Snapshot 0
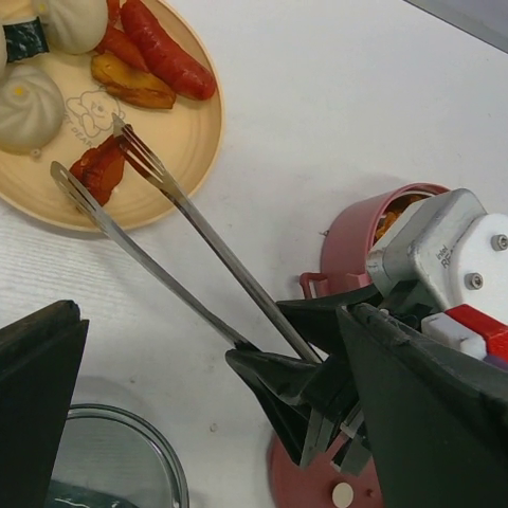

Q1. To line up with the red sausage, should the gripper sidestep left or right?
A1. left

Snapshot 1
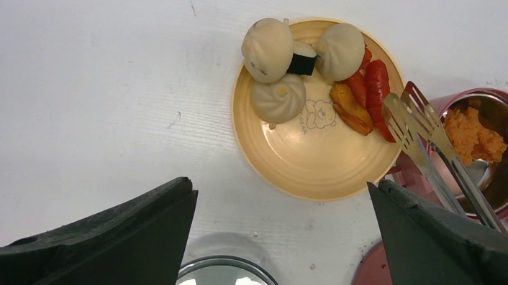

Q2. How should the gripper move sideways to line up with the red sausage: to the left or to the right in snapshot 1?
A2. right

